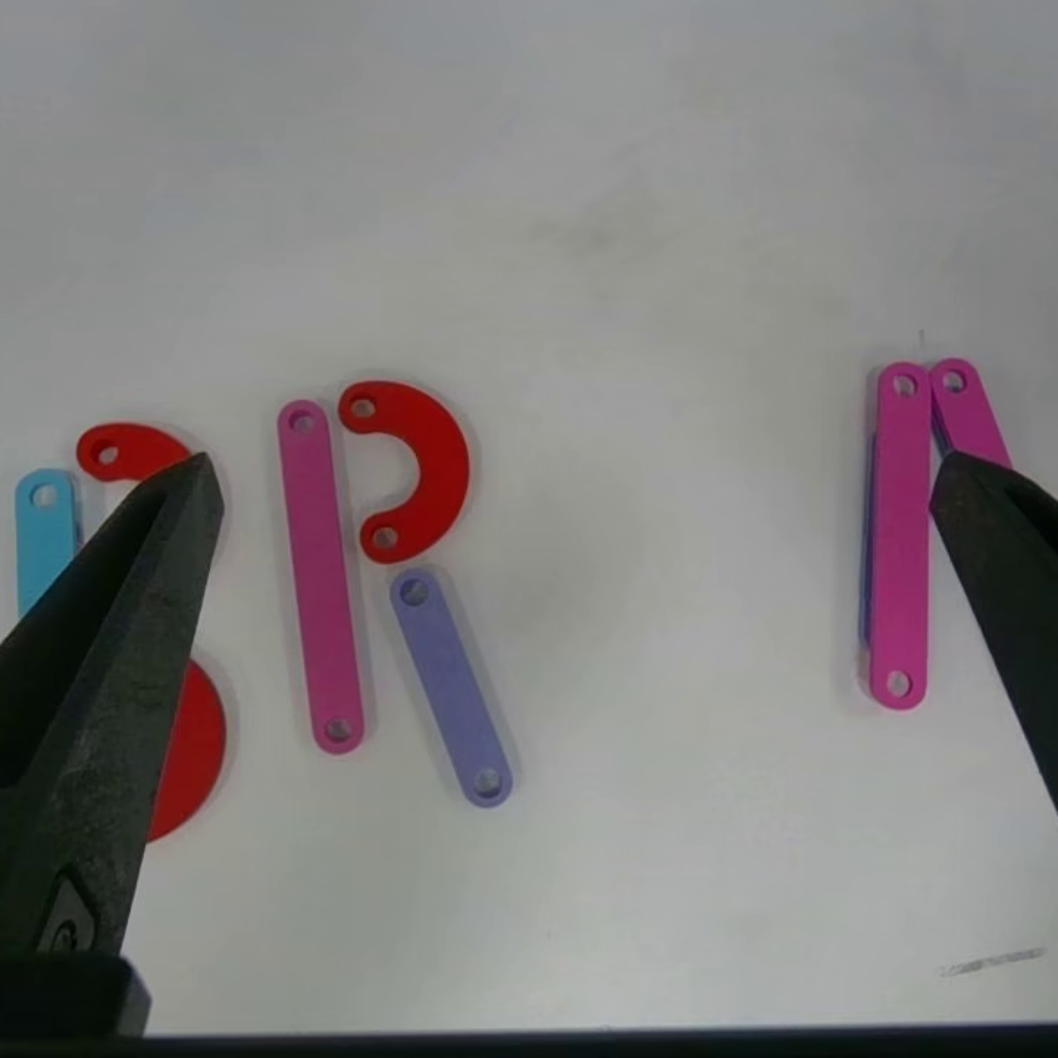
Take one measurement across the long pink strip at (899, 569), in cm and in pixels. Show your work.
Physical size ≈ 13.0 cm
Edges: (897, 709), (902, 363)
Apparent size = √((902 - 897)² + (709 - 363)²) = 346 px
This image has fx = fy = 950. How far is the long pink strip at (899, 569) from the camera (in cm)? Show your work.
Depth = focal length × physical size / apparent size = 950 × 13.0 / 346 = 35.7 cm
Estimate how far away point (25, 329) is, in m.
0.364
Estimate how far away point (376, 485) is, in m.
0.355
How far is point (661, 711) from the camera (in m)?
0.339
